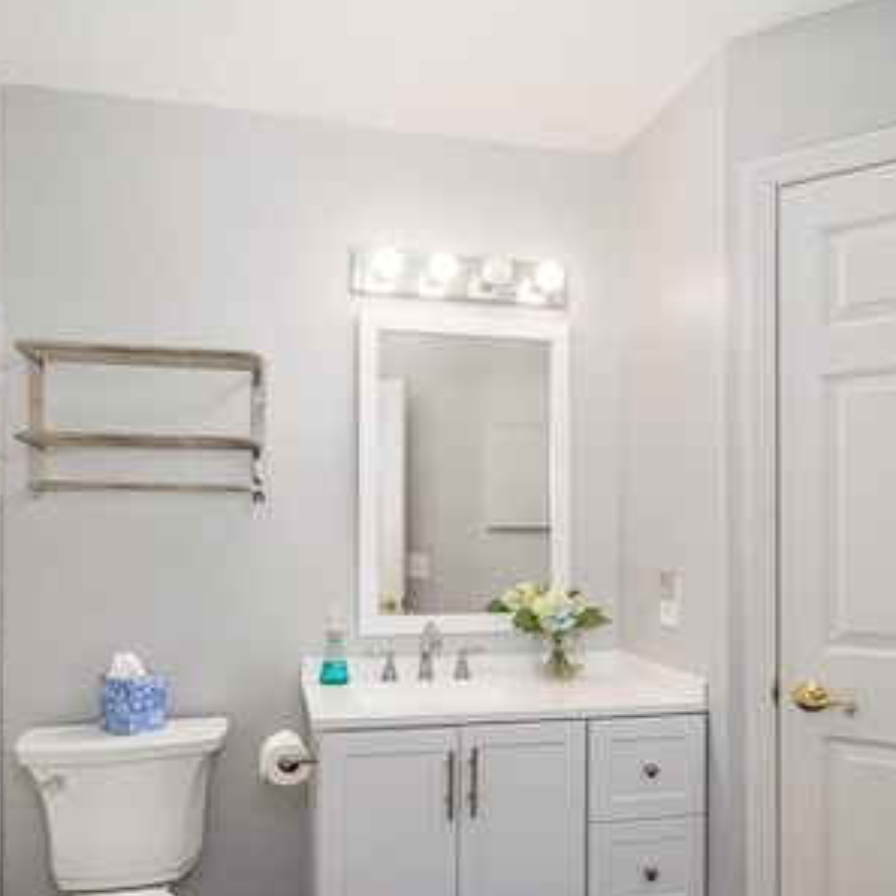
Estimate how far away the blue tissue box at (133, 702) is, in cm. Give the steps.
Endpoints: (99, 705), (168, 705)
Real span ≈ 17.2 cm
Span in the image = 168 - 99 = 69 px
Focal length ≈ 780 px
Distance from the camera = focal length × real span / span in the image = 780 × 17.2 / 69 = 194.4 cm
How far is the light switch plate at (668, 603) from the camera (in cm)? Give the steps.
Endpoints: (667, 571), (669, 629)
Real span ≈ 15.8 cm
Span in the image = √((669 - 667)² + (629 - 571)²) = 58 px
Distance from the camera = focal length × real span / span in the image = 780 × 15.8 / 58 = 212.5 cm
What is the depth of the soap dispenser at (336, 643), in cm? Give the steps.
Endpoints: (334, 609), (333, 686)
Real span ≈ 21.5 cm
Span in the image = √((334 - 333)² + (686 - 609)²) = 77 px
Distance from the camera = focal length × real span / span in the image = 780 × 21.5 / 77 = 217.8 cm
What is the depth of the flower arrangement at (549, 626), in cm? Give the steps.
Endpoints: (506, 587), (579, 668)
Real span ≈ 31.7 cm
Span in the image = √((579 - 506)² + (668 - 587)²) = 109 px
Distance from the camera = focal length × real span / span in the image = 780 × 31.7 / 109 = 226.8 cm
